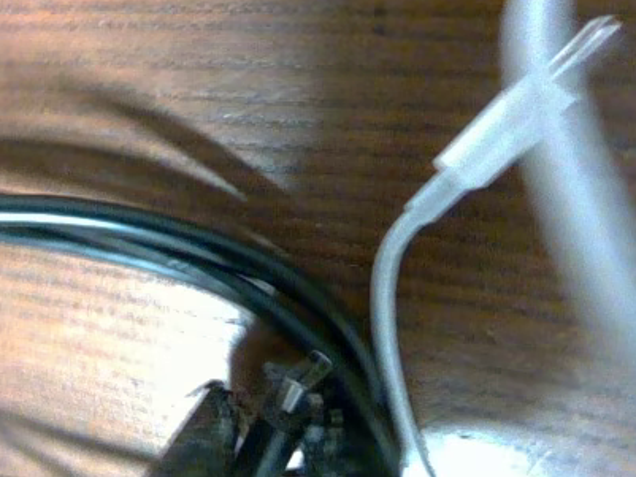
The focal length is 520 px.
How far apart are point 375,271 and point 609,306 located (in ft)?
0.109

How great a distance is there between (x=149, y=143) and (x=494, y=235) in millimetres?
57

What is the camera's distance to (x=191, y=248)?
0.084 meters

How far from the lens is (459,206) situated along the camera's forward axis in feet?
0.254

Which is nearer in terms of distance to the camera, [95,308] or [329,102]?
[329,102]

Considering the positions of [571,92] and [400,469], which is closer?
[571,92]

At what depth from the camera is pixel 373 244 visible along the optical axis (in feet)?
0.270

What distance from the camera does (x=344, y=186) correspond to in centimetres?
8.0

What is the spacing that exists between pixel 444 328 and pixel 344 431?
0.075 feet

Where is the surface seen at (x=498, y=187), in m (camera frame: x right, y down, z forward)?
(0.025, -0.007, 0.075)

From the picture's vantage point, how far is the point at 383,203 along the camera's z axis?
8.0cm

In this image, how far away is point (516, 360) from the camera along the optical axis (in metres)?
0.083

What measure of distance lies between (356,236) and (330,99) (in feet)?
0.071

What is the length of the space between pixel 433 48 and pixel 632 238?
37 mm

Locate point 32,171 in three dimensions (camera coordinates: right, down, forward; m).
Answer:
(-0.054, -0.013, 0.093)

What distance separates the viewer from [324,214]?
83 millimetres

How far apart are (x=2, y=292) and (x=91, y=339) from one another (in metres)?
0.023

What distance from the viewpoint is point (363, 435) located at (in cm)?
8.8

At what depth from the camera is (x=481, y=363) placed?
3.33 inches

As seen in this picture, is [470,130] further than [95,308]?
No

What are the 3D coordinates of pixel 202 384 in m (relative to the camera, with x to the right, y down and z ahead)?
(-0.023, 0.029, 0.100)
